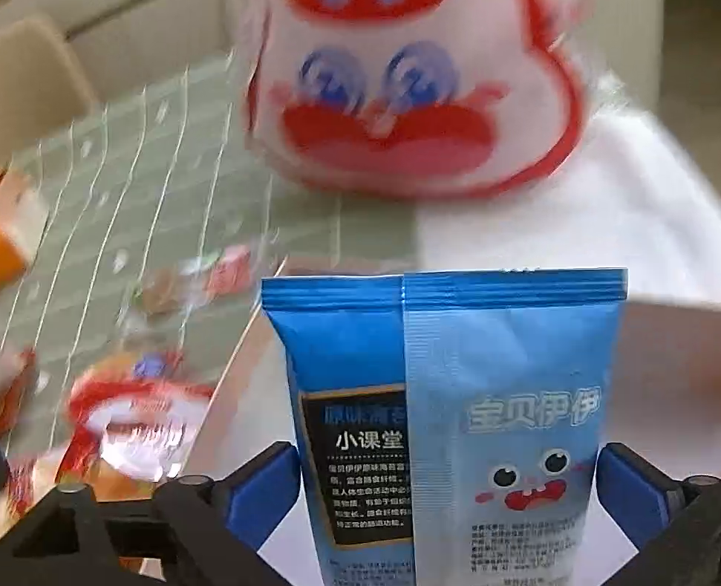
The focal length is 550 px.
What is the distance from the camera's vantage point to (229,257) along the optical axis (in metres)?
0.356

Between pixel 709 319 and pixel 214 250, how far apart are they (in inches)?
11.73

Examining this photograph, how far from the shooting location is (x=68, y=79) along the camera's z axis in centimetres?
108.7

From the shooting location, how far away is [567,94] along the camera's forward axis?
0.832 feet

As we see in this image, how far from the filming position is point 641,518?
86 mm

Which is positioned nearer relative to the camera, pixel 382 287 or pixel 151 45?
pixel 382 287

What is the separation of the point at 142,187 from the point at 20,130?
1.003 m

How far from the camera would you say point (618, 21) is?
109.4 cm

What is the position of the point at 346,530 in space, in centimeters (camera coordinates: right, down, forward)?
(-0.4, 5.0, 10.9)

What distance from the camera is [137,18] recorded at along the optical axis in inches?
44.71

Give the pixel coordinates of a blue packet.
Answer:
(461, 411)

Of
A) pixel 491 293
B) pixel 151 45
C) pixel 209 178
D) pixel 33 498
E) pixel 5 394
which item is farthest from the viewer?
pixel 151 45

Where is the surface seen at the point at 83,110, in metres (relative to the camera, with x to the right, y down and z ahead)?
(-0.658, -0.423, 1.129)

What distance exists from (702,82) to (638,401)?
1807 mm

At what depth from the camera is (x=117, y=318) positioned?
0.357 m

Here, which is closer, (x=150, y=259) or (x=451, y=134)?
(x=451, y=134)

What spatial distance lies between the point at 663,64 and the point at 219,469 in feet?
6.473

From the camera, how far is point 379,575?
0.109 metres
